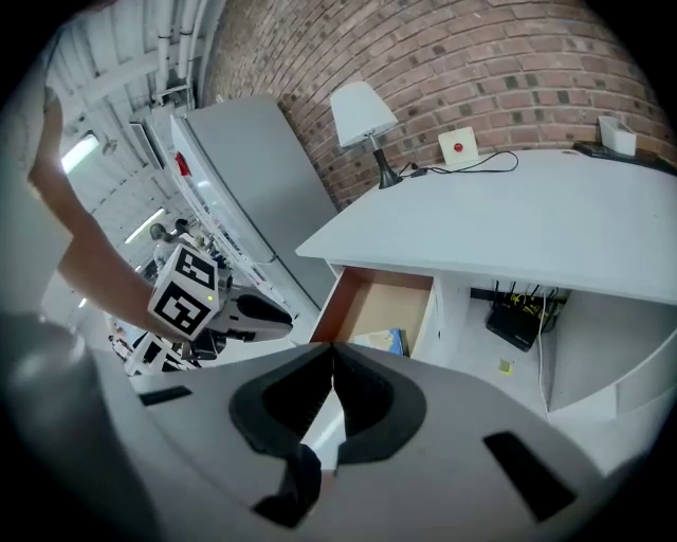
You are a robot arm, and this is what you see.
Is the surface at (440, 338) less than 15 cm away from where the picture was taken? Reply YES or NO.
NO.

